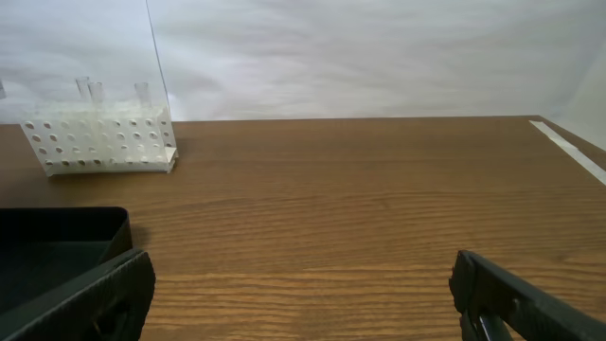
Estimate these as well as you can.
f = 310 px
### How far ahead, along the approach direction, is the rack seen at x=99, y=140 from the gripper fingers? Round it.
About 13 inches

### What's the lateral misalignment of the tray seen at x=57, y=241 relative to the jaws? Round it.
Left: 11 inches

### Gripper needs to go left or right to reach the rack seen at x=99, y=140?
Left

### How far is it, along the gripper's heading, from the fingertips to the tray seen at x=57, y=241? Round it.
About 7 inches

